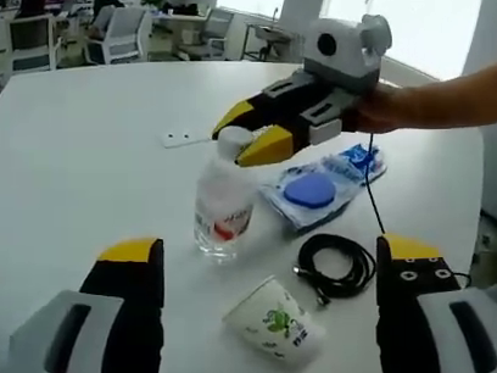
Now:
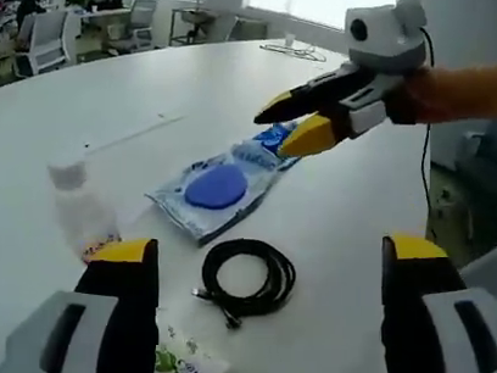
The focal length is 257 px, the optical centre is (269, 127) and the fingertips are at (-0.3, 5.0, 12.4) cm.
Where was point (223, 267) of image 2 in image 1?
[317, 254]
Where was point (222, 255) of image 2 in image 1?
[316, 245]
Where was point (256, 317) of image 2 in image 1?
[341, 298]
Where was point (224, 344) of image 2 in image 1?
[318, 315]
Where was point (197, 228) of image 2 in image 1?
[297, 220]
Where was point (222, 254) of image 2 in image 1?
[316, 244]
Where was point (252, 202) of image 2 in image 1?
[341, 206]
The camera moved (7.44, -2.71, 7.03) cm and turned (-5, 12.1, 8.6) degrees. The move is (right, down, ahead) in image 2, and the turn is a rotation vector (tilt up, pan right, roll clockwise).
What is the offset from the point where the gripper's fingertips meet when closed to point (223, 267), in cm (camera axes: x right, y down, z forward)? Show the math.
In image 1: (317, 254)
Lens distortion: too large to triangulate
Depth by eye ≈ 27.5 cm
Right of the camera ≈ -5.7 cm
Down from the camera ≈ 17.0 cm
Offset = (right, down, depth) − fingertips = (-5.7, 17.0, 27.5) − (-0.3, 5.0, 12.4) = (-5.4, 12.0, 15.1) cm
Between the fingers? no
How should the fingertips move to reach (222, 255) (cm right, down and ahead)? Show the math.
In image 1: (316, 245)
Lens distortion: too large to triangulate
Depth by eye ≈ 28.5 cm
Right of the camera ≈ -5.9 cm
Down from the camera ≈ 15.8 cm
Offset = (right, down, depth) − fingertips = (-5.9, 15.8, 28.5) − (-0.3, 5.0, 12.4) = (-5.6, 10.8, 16.1) cm
Between the fingers? no
